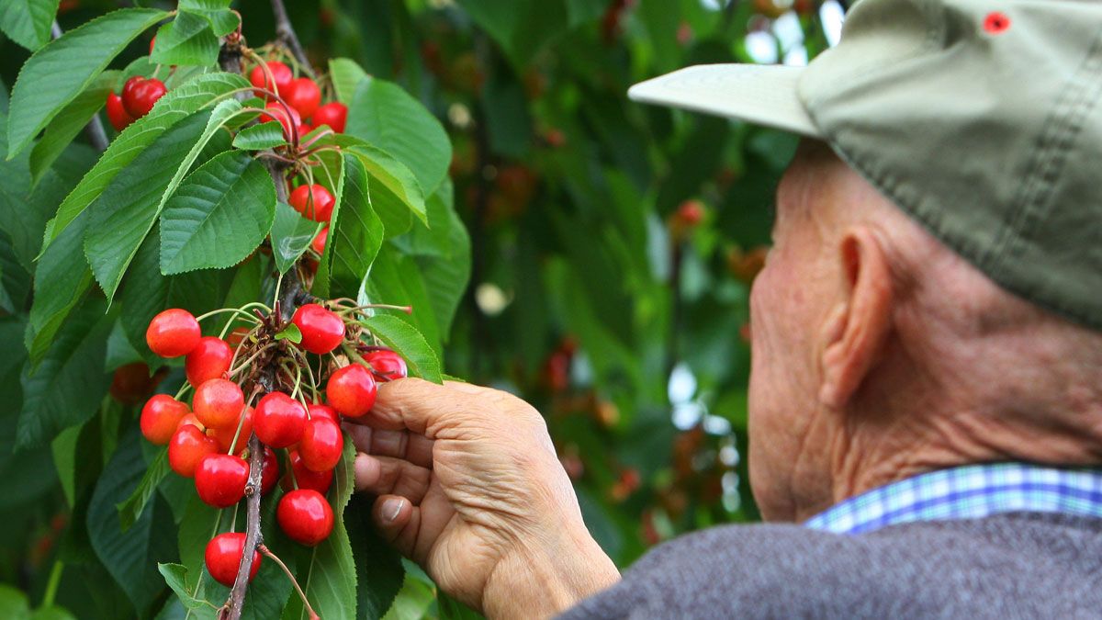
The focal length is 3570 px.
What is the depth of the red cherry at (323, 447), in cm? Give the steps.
Opposite edges: (320, 416), (320, 472)
Physical size ≈ 2.4 cm
Size in the image = 472 - 416 = 56 px
Depth = focal length * physical size / size in the image = 3570 * 2.4 / 56 = 153.0 cm
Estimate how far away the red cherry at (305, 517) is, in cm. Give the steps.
Opposite edges: (276, 517), (334, 517)
Physical size ≈ 2.5 cm
Size in the image = 334 - 276 = 58 px
Depth = focal length * physical size / size in the image = 3570 * 2.5 / 58 = 153.9 cm
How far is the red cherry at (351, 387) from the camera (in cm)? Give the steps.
Opposite edges: (351, 363), (351, 418)
Physical size ≈ 2.4 cm
Size in the image = 418 - 363 = 55 px
Depth = focal length * physical size / size in the image = 3570 * 2.4 / 55 = 155.8 cm
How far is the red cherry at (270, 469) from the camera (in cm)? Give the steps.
Opposite edges: (269, 448), (264, 495)
Physical size ≈ 2.1 cm
Size in the image = sqrt((269 - 264)^2 + (495 - 448)^2) = 47 px
Depth = focal length * physical size / size in the image = 3570 * 2.1 / 47 = 159.5 cm
